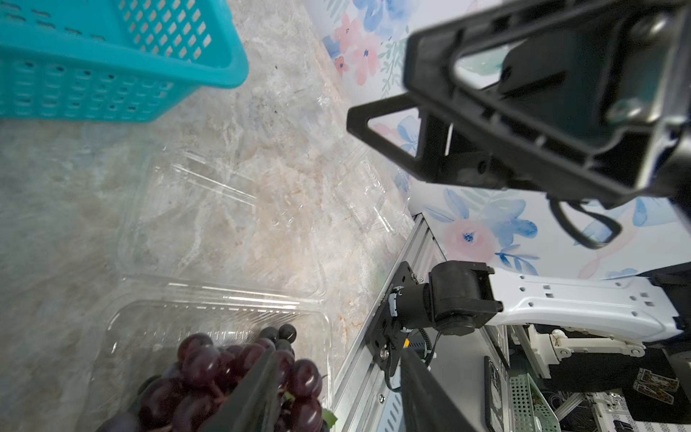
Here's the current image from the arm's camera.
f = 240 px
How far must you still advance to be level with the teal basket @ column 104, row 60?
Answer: 7.6 centimetres
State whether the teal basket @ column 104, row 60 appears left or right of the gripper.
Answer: Left
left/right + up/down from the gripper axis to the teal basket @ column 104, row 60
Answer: 11.5 centimetres left and 10.0 centimetres up
